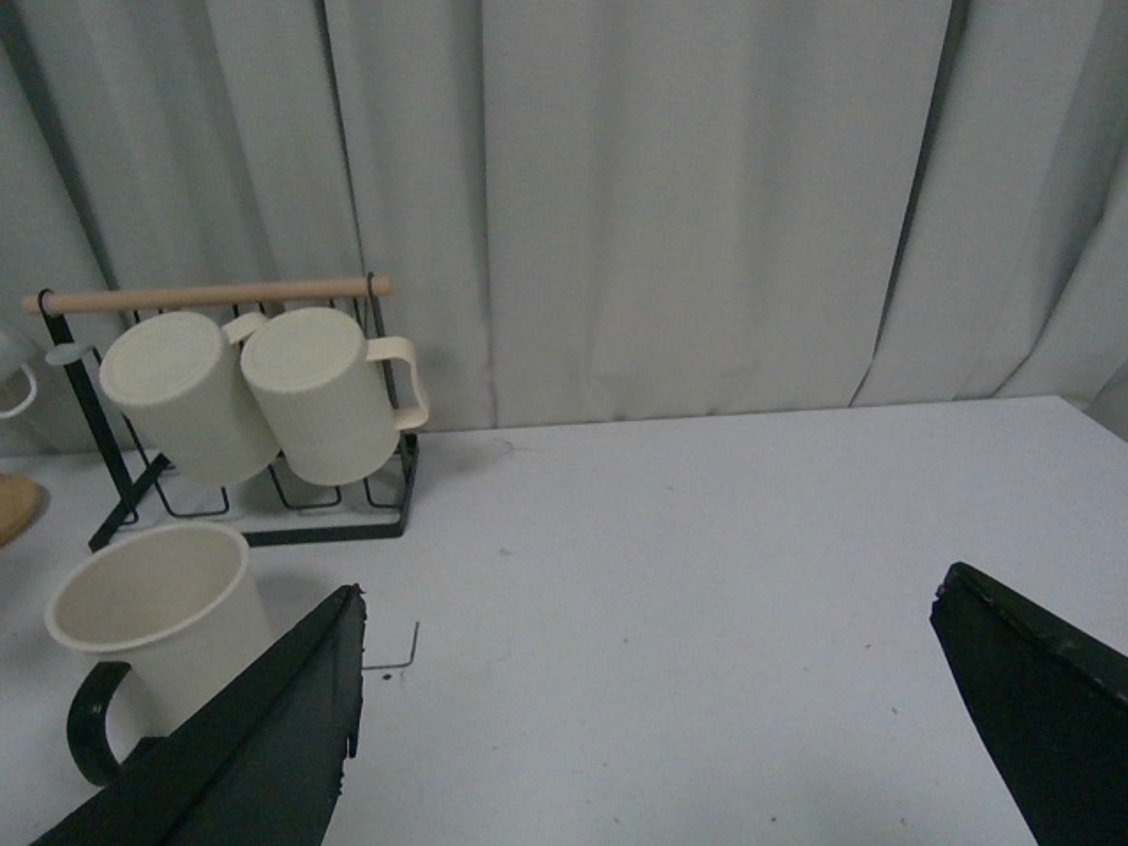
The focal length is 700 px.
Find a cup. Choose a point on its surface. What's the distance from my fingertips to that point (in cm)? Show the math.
Where the fingertips would meet: at (619, 589), depth: about 10.0 cm
Cup: at (311, 365), depth: about 42.3 cm
Forward = object depth - fingertip depth = 42.3 - 10.0 = 32.3 cm
Right of the fingertips: about -16.1 cm
Down from the fingertips: about -6.2 cm
Straight-line distance = sqrt(forward^2 + right^2 + down^2) = sqrt(32.3^2 + (-16.1)^2 + (-6.2)^2) = 36.6 cm
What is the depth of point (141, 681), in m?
0.332
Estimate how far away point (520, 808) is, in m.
0.341
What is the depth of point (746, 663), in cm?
41.5
